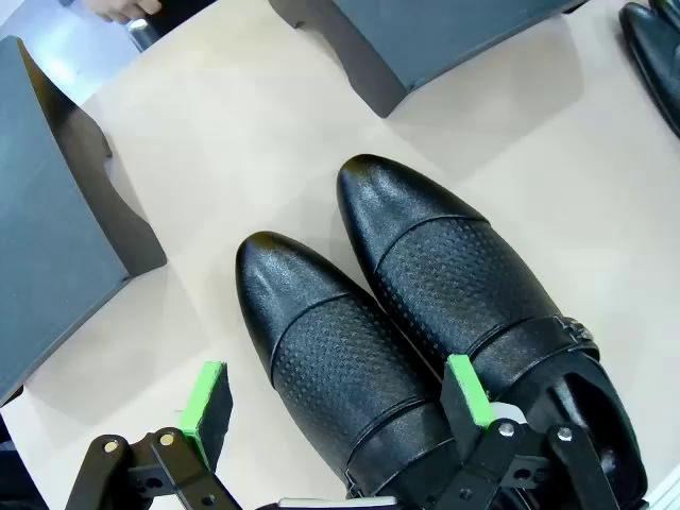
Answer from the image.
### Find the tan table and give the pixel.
(245, 139)

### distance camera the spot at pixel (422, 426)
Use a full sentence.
As far as I can tell, the spot at pixel (422, 426) is 15.6 centimeters from the camera.

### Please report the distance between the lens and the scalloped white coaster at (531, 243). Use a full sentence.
The camera can't see the scalloped white coaster from here.

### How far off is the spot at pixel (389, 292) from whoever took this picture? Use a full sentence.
The z-distance from the camera to the spot at pixel (389, 292) is 20.7 centimeters.

